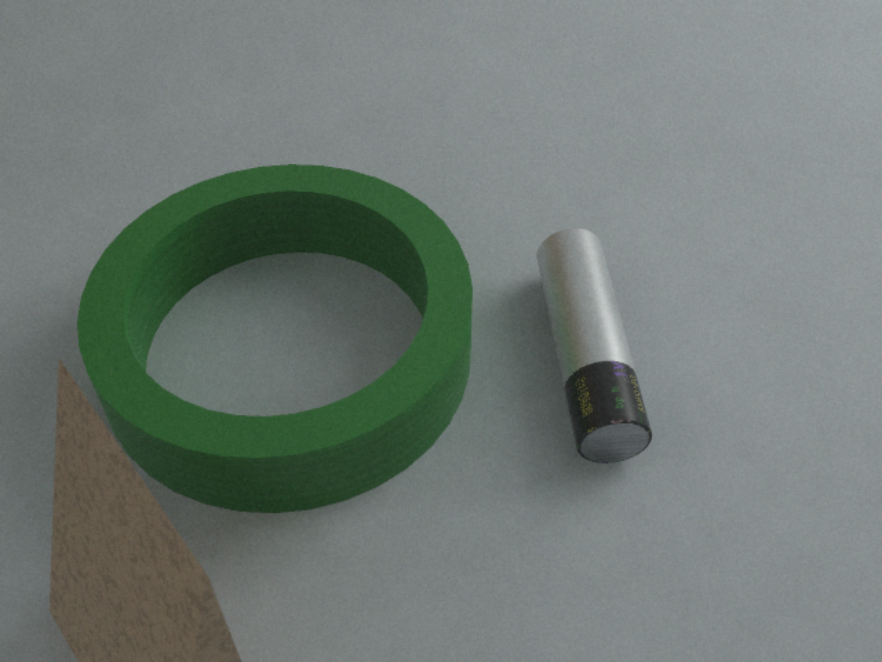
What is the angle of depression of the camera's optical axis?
About 50 deg.
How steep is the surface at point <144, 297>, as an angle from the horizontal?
About 90 deg.
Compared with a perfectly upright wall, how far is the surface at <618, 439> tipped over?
About 0 deg.
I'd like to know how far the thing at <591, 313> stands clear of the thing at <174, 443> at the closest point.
About 0.021 metres.
